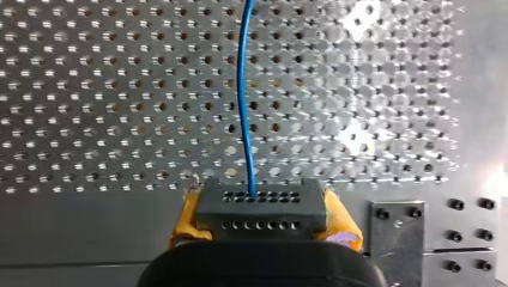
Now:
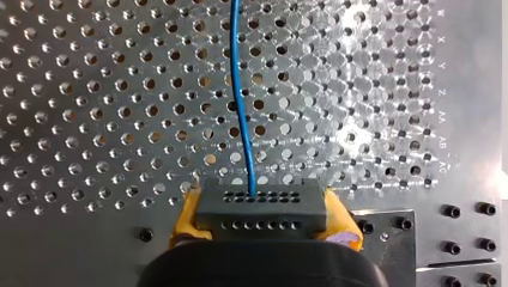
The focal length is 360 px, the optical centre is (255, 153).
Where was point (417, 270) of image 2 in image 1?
[424, 254]
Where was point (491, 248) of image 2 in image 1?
[489, 238]
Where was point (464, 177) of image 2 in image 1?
[469, 176]
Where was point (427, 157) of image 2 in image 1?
[439, 157]
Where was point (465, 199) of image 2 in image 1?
[469, 194]
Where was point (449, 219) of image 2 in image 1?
[454, 211]
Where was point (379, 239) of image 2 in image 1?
[393, 226]
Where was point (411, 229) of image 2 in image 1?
[421, 218]
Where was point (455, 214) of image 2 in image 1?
[460, 207]
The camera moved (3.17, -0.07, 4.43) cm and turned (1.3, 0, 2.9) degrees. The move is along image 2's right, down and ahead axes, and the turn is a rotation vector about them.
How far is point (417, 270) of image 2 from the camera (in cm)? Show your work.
Same point in image 1: (424, 254)
Lens distortion: small
Corrected for the turn = (424, 254) rotated by (-1.3, 0, -2.9) degrees = (430, 254)
Parallax in y = 254 - 270 = -16 px
Pixels from centre = 254 - 153 = 101 px
Depth = (focal length * move down - pixels from centre * move ahead) / parallax = (360 * (-0.07) - 101 * 4.43) / (-16) = (-25.2 - 447.43) / (-16) = -472.63 / (-16) = 29.5 cm
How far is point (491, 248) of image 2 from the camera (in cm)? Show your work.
Same point in image 1: (489, 238)
Lens distortion: small
Corrected for the turn = (489, 238) rotated by (-1.3, 0, -2.9) degrees = (494, 235)
Parallax in y = 235 - 248 = -13 px
Pixels from centre = 235 - 153 = 82 px
Depth = (focal length * move down - pixels from centre * move ahead) / parallax = (360 * (-0.07) - 82 * 4.43) / (-13) = (-25.2 - 363.26) / (-13) = -388.46 / (-13) = 29.9 cm
